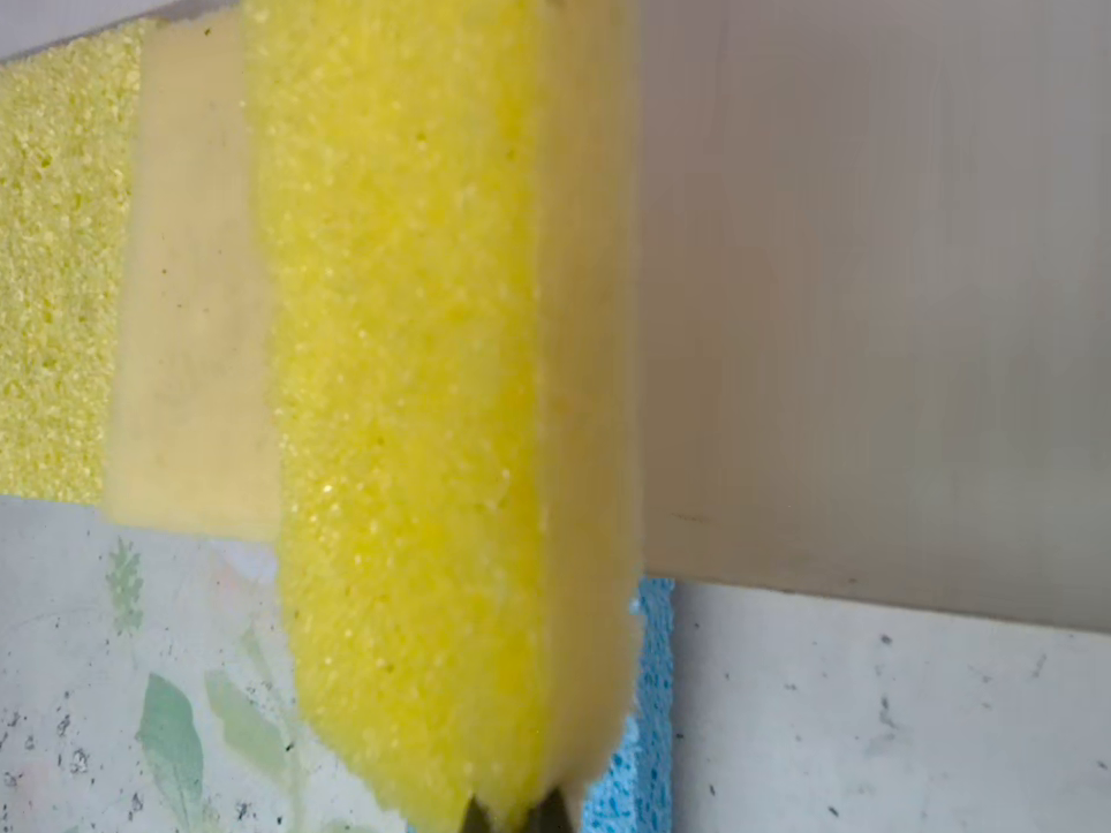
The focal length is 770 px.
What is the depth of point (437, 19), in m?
0.093
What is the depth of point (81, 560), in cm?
32.3
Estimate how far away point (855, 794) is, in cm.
17.9
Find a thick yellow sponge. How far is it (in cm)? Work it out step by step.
Pixel: (65, 96)
Edges: (22, 495), (72, 41)
Size in the image = sqrt((72 - 22)^2 + (495 - 41)^2) = 457 px
Actual size ≈ 12.0 cm
Distance = focal length * actual size / size in the image = 770 * 12.0 / 457 = 20.2 cm
